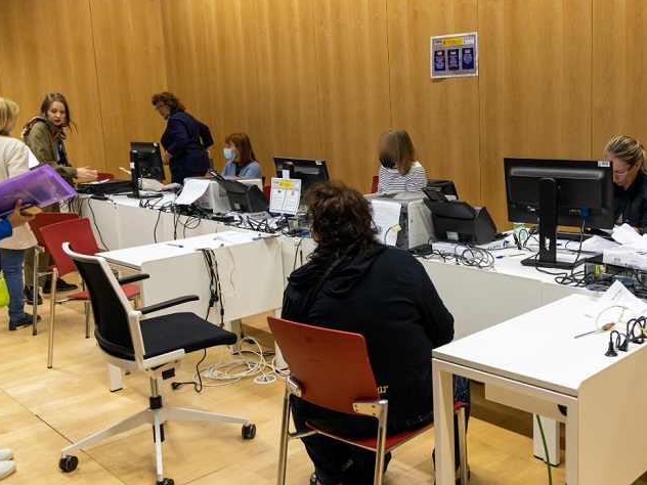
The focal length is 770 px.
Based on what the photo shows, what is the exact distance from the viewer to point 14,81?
7967 mm

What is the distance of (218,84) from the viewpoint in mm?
8300

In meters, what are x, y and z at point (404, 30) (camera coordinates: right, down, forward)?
(0.65, -1.71, 6.27)

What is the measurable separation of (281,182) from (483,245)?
1.33 meters

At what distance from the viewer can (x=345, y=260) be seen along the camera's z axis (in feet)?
7.71

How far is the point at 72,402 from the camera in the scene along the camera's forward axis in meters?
3.70

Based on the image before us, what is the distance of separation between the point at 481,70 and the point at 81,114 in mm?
4660

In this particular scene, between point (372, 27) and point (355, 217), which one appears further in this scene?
point (372, 27)

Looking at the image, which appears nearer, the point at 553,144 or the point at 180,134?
the point at 553,144

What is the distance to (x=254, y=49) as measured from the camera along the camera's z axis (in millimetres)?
7756

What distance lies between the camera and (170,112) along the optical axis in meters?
7.09

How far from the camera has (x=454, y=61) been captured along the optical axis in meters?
5.92

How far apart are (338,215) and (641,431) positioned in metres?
1.06

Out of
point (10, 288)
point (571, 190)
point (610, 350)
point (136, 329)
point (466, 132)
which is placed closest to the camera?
point (610, 350)

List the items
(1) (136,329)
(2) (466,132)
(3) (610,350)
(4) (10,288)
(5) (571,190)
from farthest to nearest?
(2) (466,132) > (4) (10,288) > (5) (571,190) > (1) (136,329) > (3) (610,350)

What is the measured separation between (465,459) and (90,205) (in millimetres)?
4273

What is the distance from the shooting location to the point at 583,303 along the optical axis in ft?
8.53

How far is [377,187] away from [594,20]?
178 centimetres

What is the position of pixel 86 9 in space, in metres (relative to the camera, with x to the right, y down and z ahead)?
(-2.60, -2.56, 8.41)

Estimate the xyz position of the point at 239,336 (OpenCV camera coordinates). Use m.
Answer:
(-0.49, 0.54, 4.45)

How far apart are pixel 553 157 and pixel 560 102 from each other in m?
0.38

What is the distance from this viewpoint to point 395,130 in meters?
5.15

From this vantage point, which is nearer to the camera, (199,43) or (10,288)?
(10,288)
